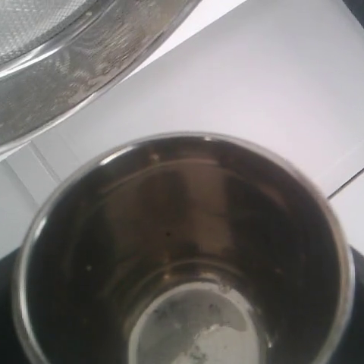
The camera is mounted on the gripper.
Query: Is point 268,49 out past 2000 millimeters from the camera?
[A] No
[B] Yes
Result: A
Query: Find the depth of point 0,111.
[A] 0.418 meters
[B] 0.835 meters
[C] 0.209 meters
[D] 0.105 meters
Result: C
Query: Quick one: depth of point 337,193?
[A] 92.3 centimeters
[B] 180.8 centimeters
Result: A
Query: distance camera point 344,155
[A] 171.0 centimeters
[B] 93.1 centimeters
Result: B
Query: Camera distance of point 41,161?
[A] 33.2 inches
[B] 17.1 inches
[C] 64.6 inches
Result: A
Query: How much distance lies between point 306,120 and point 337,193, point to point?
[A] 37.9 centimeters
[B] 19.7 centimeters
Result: B
